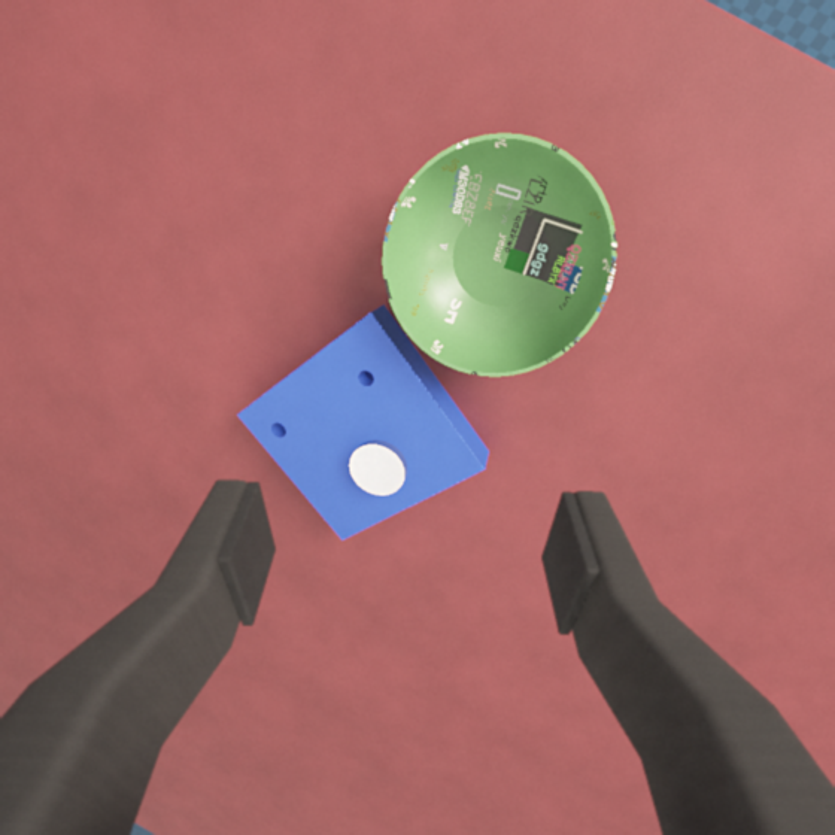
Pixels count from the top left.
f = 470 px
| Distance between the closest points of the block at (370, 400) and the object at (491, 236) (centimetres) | 2.0 |
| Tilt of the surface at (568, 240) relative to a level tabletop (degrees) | 36 |
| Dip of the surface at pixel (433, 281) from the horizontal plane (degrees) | 38 |
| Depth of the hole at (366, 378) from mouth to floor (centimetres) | 1.1 |
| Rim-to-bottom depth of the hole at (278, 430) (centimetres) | 1.2 |
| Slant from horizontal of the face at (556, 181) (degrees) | 51 |
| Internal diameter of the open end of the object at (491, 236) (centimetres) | 10.3 |
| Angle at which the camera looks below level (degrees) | 62 |
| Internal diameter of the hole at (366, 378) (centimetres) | 1.0 |
